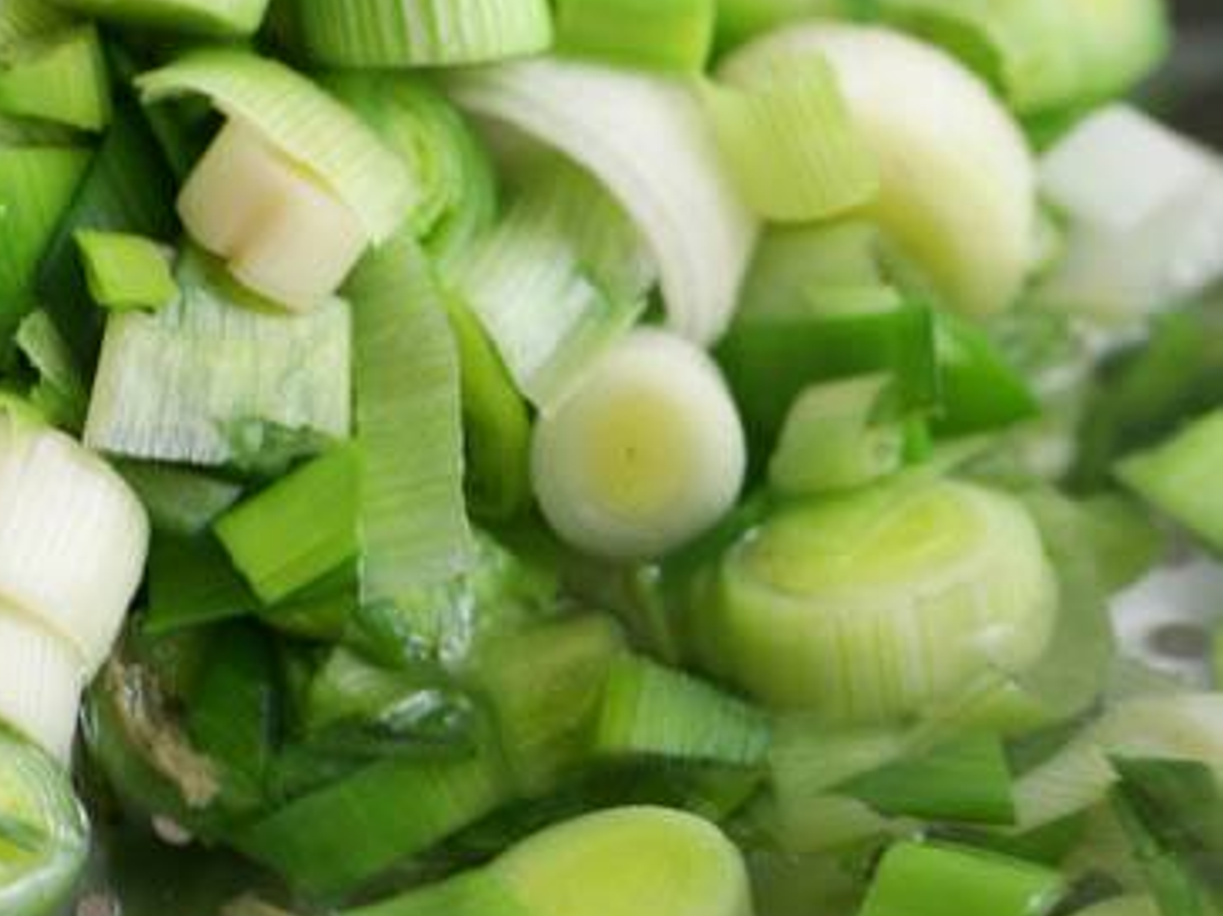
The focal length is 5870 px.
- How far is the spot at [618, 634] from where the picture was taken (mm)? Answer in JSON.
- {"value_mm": 502}
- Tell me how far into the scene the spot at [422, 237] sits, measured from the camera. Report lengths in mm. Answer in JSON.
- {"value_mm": 498}
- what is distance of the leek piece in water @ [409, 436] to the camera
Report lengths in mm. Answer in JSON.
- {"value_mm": 487}
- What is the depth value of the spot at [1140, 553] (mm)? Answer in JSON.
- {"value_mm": 522}
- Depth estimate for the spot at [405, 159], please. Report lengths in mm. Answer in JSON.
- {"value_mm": 495}
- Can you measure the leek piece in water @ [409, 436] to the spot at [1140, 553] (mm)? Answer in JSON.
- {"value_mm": 76}
